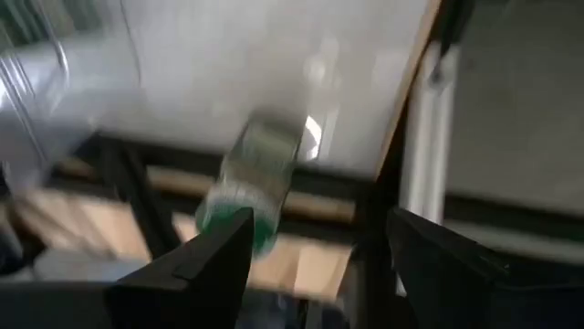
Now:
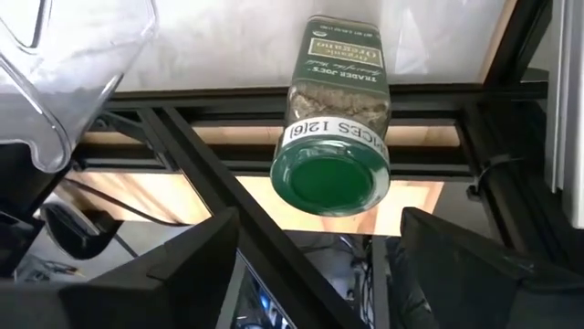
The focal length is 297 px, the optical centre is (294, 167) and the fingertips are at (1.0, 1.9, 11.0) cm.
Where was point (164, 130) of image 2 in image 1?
[124, 168]
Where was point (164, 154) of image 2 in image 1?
[118, 188]
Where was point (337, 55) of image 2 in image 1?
[262, 148]
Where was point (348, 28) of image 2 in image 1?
[277, 129]
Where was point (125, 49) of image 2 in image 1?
[111, 108]
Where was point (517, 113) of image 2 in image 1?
[385, 211]
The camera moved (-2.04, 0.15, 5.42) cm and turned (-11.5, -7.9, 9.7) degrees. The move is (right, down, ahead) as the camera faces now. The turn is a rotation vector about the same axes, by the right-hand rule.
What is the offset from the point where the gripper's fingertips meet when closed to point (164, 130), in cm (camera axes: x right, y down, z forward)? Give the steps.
Match in image 1: (124, 168)
Lens distortion: small
Without the rotation = (124, 168) rotated by (11.5, 7.9, -9.7) degrees = (171, 134)
Shift in x = 171 - 164 = 7 px, too small to triangulate
Estimated depth ≈ 18.8 cm
Right of the camera = (x - centre x) · depth / focal length = (164 - 294) · 18.8 / 297 = -8.2 cm
Down from the camera = (y - centre y) · depth / focal length = (130 - 167) · 18.8 / 297 = -2.3 cm
Offset = (right, down, depth) - fingertips = (-8.2, -2.3, 18.8) - (1.0, 1.9, 11.0) = (-9.2, -4.2, 7.8) cm
Is that point where the fingertips would close? no
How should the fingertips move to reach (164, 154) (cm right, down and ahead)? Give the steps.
Match in image 1: (118, 188)
Lens distortion: small
Without the rotation = (118, 188) rotated by (11.5, 7.9, -9.7) degrees = (170, 153)
Shift in x = 170 - 164 = 6 px, too small to triangulate
Estimated depth ≈ 17.9 cm
Right of the camera = (x - centre x) · depth / focal length = (164 - 294) · 17.9 / 297 = -7.8 cm
Down from the camera = (y - centre y) · depth / focal length = (154 - 167) · 17.9 / 297 = -0.8 cm
Offset = (right, down, depth) - fingertips = (-7.8, -0.8, 17.9) - (1.0, 1.9, 11.0) = (-8.8, -2.7, 6.9) cm
Is that point where the fingertips would close? no
